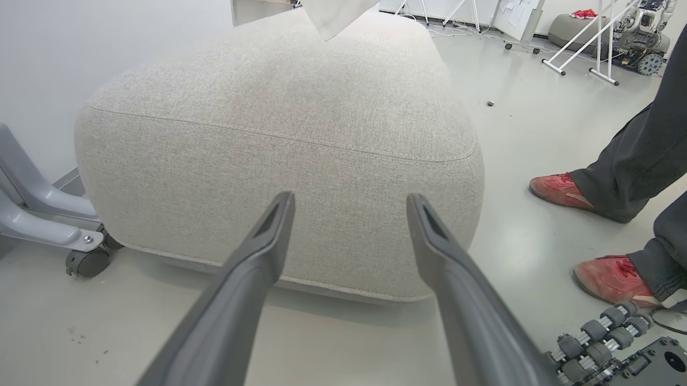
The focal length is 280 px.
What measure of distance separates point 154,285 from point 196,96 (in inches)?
14.28

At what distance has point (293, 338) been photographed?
459mm

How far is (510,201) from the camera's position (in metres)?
0.796

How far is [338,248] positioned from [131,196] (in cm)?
27.1

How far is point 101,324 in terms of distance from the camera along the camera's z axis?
1.418 ft

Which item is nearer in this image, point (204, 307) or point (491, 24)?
point (204, 307)

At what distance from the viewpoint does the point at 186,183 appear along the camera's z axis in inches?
12.87

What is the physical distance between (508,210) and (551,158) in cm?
43.6

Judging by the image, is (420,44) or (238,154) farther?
(420,44)

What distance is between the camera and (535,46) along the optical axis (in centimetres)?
283.5

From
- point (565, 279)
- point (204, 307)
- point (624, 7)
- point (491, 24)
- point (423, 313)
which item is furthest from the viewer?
point (491, 24)

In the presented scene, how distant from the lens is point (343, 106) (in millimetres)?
335

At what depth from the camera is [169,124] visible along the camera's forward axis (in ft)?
1.037

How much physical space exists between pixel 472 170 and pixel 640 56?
3.333m

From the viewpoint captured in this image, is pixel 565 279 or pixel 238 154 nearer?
pixel 238 154

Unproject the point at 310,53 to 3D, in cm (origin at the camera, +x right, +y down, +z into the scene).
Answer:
(-5.3, -22.5, 44.5)

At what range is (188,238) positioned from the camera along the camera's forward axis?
1.250ft

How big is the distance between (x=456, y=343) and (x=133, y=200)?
1.359 feet

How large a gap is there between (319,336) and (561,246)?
616 millimetres

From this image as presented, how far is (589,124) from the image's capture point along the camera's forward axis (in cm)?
134.2

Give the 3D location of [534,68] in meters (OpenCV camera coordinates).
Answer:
(1.466, -0.957, 2.109)

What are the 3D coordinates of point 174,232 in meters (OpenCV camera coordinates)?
(-0.229, 0.053, 0.378)

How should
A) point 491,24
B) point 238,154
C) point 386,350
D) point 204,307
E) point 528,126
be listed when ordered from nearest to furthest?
point 204,307, point 238,154, point 386,350, point 528,126, point 491,24
